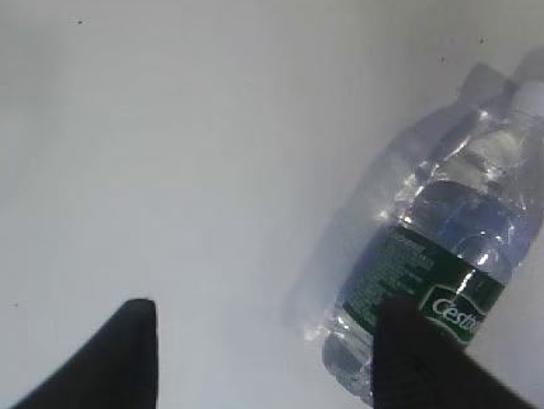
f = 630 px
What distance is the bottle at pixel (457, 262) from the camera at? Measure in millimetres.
296 millimetres

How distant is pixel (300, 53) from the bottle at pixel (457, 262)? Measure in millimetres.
139 millimetres

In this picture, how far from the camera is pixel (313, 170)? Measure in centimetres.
35.0 centimetres

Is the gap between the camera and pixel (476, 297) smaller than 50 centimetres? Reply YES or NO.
YES

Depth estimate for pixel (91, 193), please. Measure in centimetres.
35.1 centimetres

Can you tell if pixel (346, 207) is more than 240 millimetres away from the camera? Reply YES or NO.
YES

